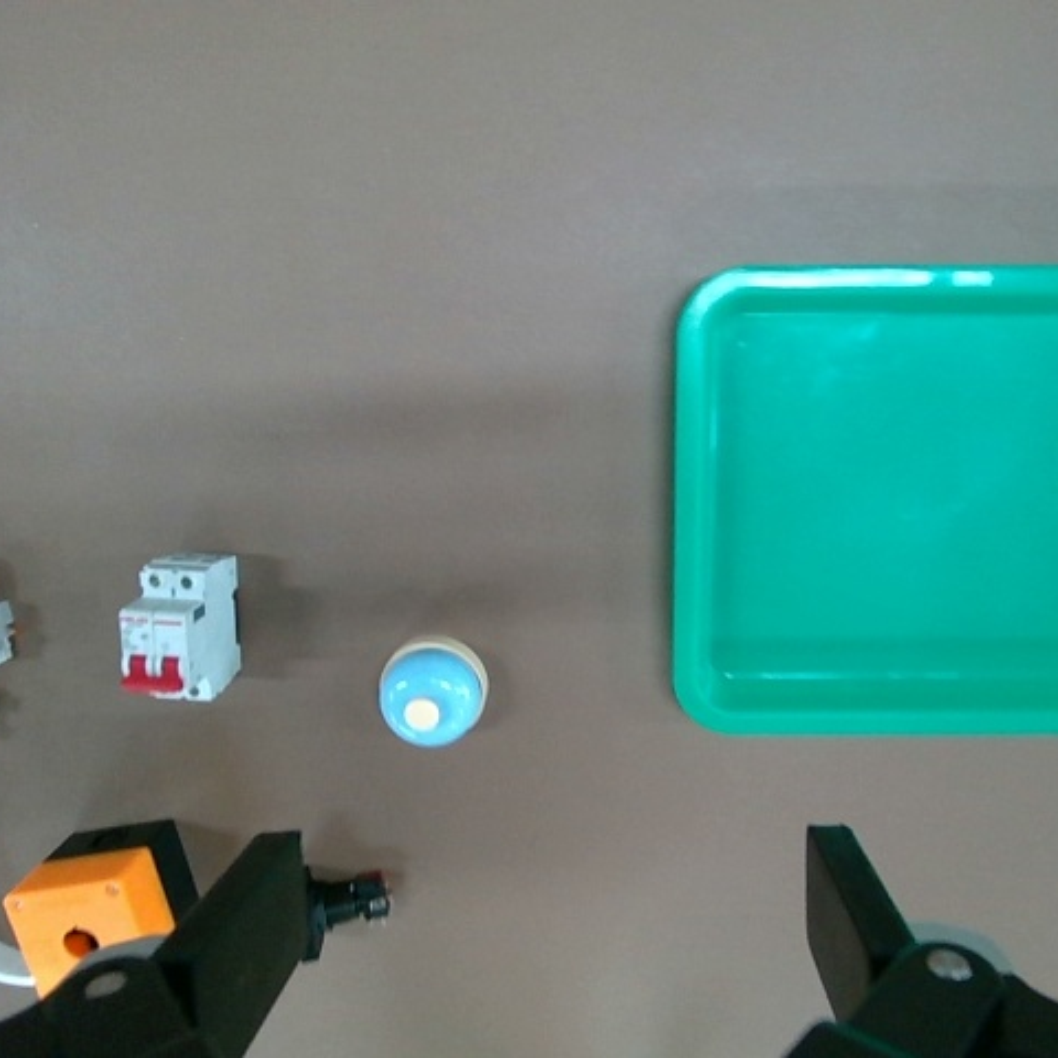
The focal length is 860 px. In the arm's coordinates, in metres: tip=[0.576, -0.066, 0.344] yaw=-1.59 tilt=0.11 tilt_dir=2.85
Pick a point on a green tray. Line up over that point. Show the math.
Green tray: at (981, 494)
Where the gripper would land: (603, 505)
Offset right in the image ≈ 0.220 m
Offset up in the image ≈ 0.004 m
Image right, in the arm's axes = (cos(yaw), sin(yaw)) = (cos(-1.59), sin(-1.59)) = (-0.019, -1.000)
Image up, in the arm's axes = (-sin(yaw), cos(yaw)) = (1.000, -0.019)
Move = offset right * image right + offset up * image up = 0.220 * (-0.019, -1.000) + 0.004 * (1.000, -0.019) = (0.000, -0.220) m
Goal = tip + move = (0.576, -0.066) + (0.000, -0.220) = (0.576, -0.286) m
Distance to move = sqrt(0.000^2 + (-0.220)^2) = 0.220 m
Already lined up (within 0.02 m)? 0.220 >= 0.02, so no
